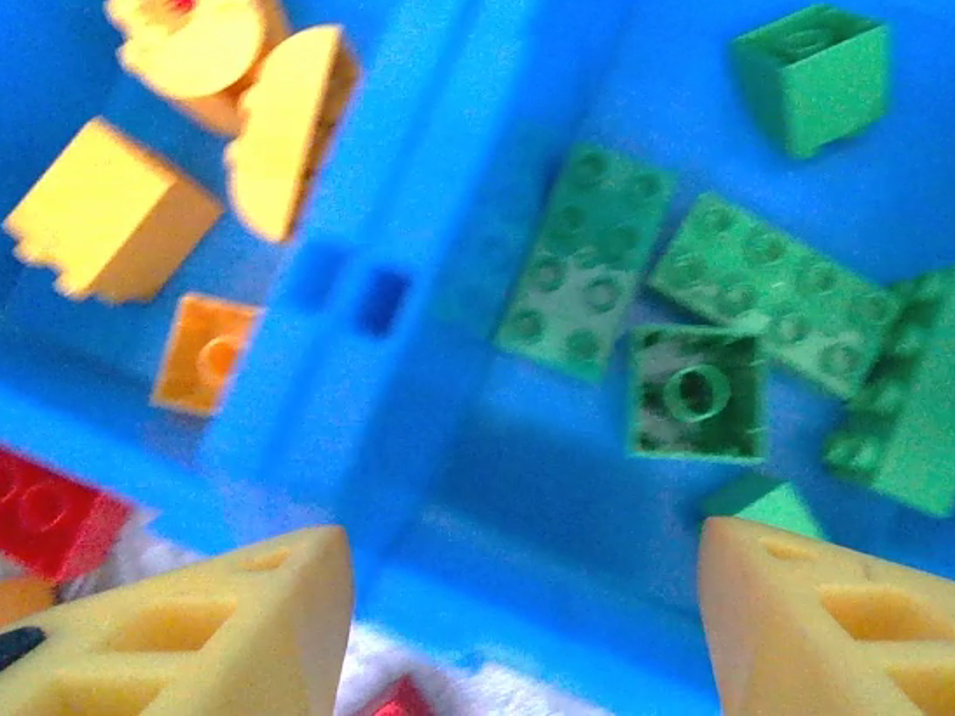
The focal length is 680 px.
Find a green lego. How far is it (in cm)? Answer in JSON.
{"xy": [814, 68], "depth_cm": 18.7}
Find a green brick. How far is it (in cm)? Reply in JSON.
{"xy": [906, 440], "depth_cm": 16.8}
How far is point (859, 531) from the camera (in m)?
0.194
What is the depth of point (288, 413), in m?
0.099
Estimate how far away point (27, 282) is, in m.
0.217
